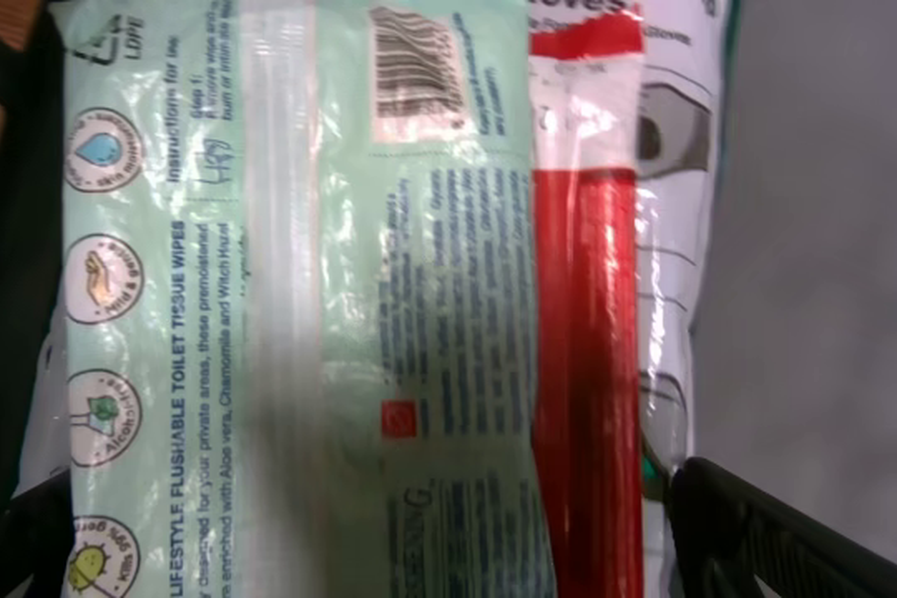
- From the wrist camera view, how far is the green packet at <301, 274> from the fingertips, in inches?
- Approximately 1.7 inches.
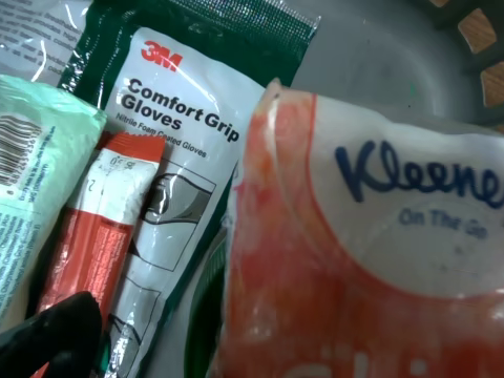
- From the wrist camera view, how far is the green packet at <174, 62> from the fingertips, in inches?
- Approximately 4.1 inches.
